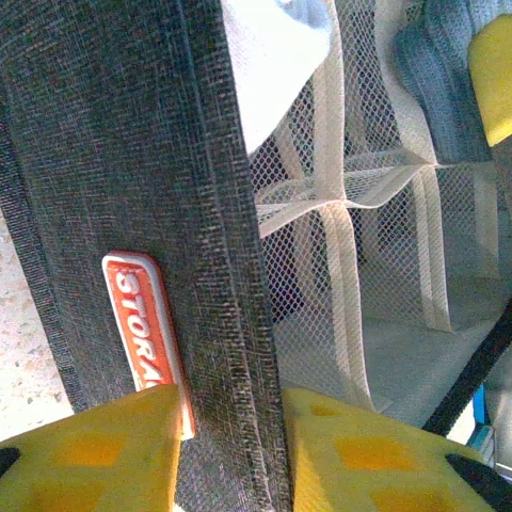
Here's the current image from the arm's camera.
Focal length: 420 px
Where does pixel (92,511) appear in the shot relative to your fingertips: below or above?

below

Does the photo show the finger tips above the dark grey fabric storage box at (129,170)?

no

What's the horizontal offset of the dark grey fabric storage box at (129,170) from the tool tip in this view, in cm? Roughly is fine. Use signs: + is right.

-2

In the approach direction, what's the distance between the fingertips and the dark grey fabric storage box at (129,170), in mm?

17

